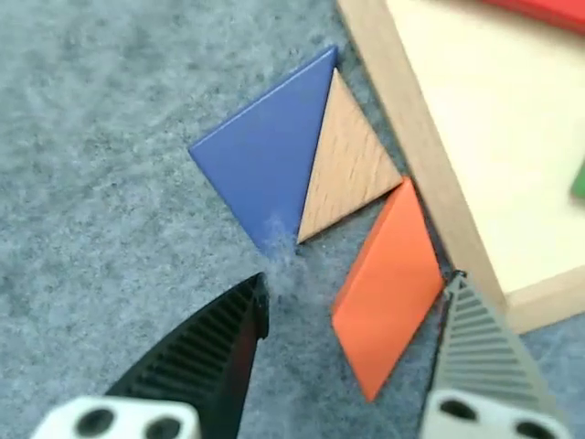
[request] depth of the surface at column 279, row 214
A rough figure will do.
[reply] The z-distance from the camera to the surface at column 279, row 214 is 11 cm.
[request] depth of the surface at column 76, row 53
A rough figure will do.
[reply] The z-distance from the camera to the surface at column 76, row 53 is 11 cm.
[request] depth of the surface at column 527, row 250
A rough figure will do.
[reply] The z-distance from the camera to the surface at column 527, row 250 is 12 cm.
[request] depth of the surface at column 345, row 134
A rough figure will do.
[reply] The z-distance from the camera to the surface at column 345, row 134 is 11 cm.
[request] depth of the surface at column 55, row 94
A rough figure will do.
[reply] The z-distance from the camera to the surface at column 55, row 94 is 12 cm.
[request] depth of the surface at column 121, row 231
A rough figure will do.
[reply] The z-distance from the camera to the surface at column 121, row 231 is 13 cm.
